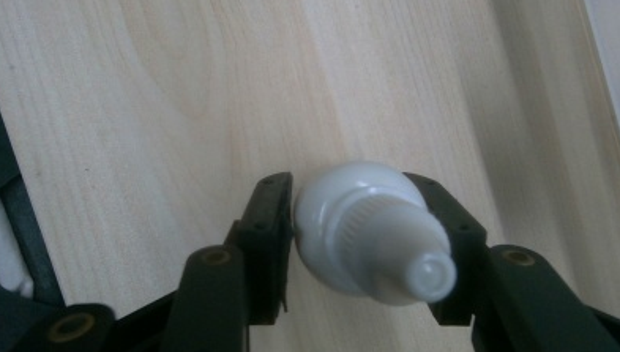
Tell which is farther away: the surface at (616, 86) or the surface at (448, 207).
The surface at (616, 86).
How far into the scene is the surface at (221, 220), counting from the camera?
Around 12.3 cm.
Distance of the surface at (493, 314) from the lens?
Around 6.6 cm.
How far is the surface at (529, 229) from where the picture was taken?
Around 13.2 cm.
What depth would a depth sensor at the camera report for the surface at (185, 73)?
Around 12.1 cm.
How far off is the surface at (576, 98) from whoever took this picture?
Around 13.2 cm.
